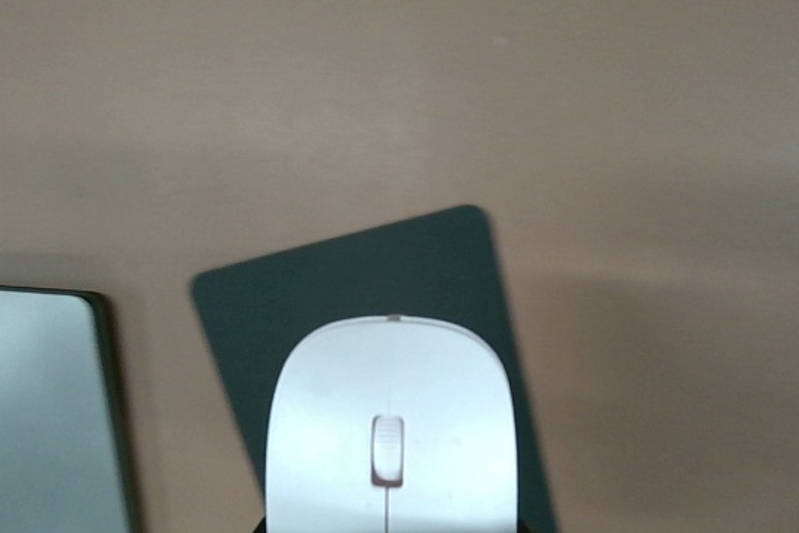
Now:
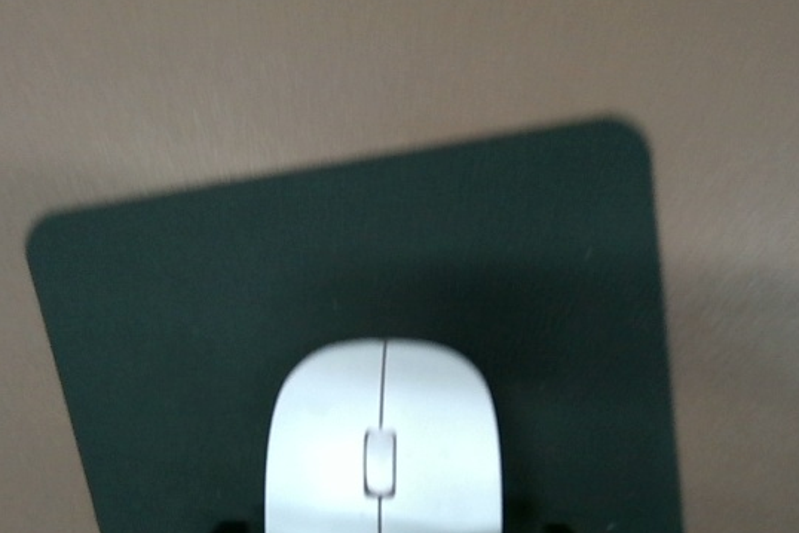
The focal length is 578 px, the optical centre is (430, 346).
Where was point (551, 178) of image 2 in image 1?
[439, 236]
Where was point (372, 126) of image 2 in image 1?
[344, 216]
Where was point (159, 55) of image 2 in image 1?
[237, 189]
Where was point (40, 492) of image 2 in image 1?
[206, 410]
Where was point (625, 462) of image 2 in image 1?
hidden
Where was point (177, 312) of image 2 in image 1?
[260, 317]
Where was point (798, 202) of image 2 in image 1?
[576, 238]
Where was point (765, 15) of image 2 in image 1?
[544, 138]
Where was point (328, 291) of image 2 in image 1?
[332, 302]
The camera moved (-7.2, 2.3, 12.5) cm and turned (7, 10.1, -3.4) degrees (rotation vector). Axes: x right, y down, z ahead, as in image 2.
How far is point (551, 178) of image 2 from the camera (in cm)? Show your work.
Same point in image 1: (439, 236)
Lens distortion: small
Without the rotation = (439, 236) rotated by (-7, -10.1, 3.4) degrees = (341, 305)
Disparity in x = 341 - 551 = -210 px
Pixels from centre = 341 - 430 = -89 px
Depth = (focal length · move right - pixels from centre · move ahead) / disparity = (578 · (-7.2) - (-89) · 12.5) / (-210) = (-4161.6 - (-1112.5)) / (-210) = -3049.1 / (-210) = 14.5 cm
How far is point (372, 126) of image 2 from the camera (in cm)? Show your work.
Same point in image 1: (344, 216)
Lens distortion: small
Without the rotation = (344, 216) rotated by (-7, -10.1, 3.4) degrees = (245, 277)
Disparity in y = 277 - 126 = 151 px
Pixels from centre = 277 - 346 = -69 px
Depth = (focal length · move down - pixels from centre · move ahead) / disparity = (578 · 2.3 - (-69) · 12.5) / 151 = (1329.4 - (-862.5)) / 151 = 2191.9 / 151 = 14.5 cm
